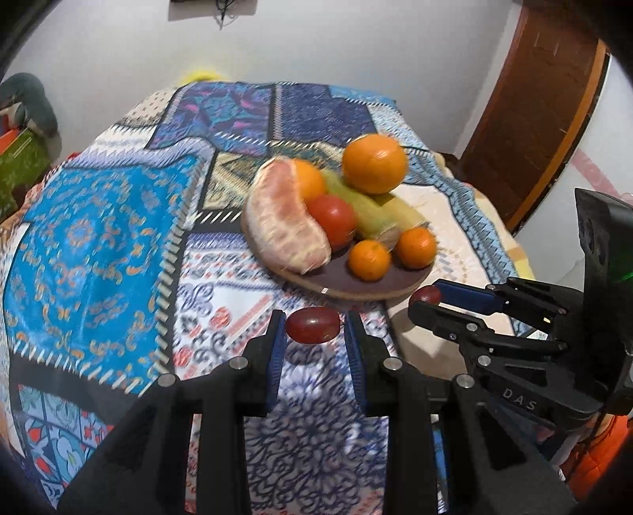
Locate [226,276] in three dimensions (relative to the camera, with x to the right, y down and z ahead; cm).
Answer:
(-7.1, 1.6, 18.0)

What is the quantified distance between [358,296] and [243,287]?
87mm

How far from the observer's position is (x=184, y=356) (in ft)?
0.452

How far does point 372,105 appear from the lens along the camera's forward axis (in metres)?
0.476

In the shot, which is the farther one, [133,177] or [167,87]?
[167,87]

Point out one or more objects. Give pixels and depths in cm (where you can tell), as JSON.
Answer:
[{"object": "dark red grape", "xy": [312, 325], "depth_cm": 11.6}, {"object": "brown plate", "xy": [355, 287], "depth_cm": 18.4}, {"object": "brown door", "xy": [530, 103]}]

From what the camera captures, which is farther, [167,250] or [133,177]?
[133,177]

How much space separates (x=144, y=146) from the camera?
0.259 meters

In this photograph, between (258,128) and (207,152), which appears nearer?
(207,152)

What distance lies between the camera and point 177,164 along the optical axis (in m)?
0.240

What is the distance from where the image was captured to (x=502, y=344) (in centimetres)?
9.3

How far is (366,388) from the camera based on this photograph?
0.234 ft

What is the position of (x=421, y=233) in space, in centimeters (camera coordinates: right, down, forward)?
(9.1, -1.9, 19.9)

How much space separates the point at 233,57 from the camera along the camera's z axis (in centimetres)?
82.1

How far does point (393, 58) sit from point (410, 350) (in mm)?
1566

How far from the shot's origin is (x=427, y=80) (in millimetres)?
1213

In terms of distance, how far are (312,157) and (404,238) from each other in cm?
21.0

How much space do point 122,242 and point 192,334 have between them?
0.380ft
